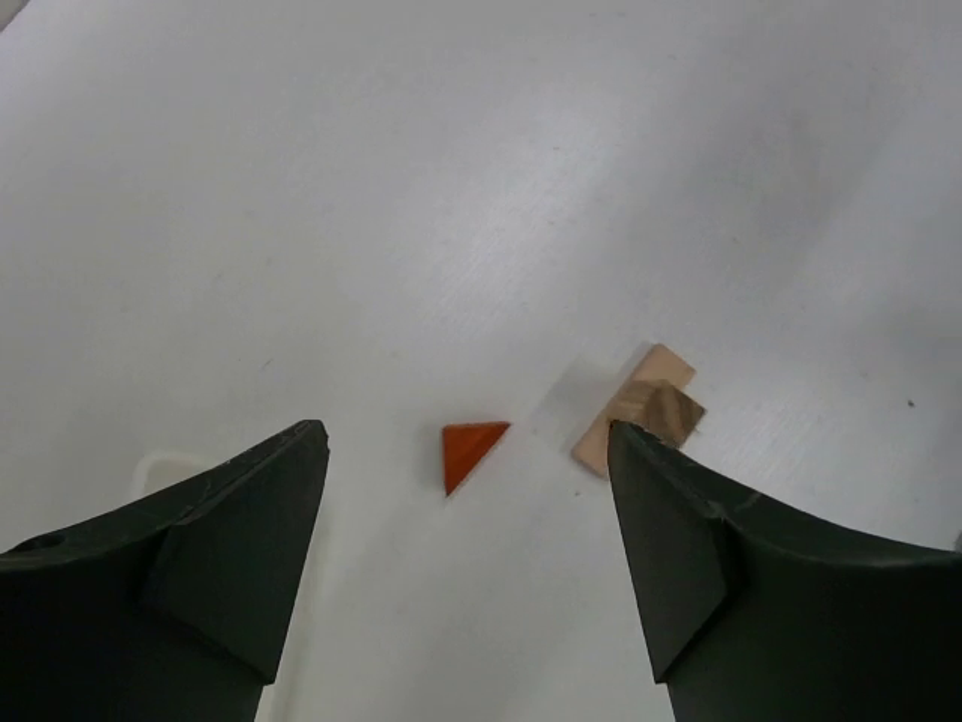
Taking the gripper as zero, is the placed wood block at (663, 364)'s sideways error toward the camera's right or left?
right
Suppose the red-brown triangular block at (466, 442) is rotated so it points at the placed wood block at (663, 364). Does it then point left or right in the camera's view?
right
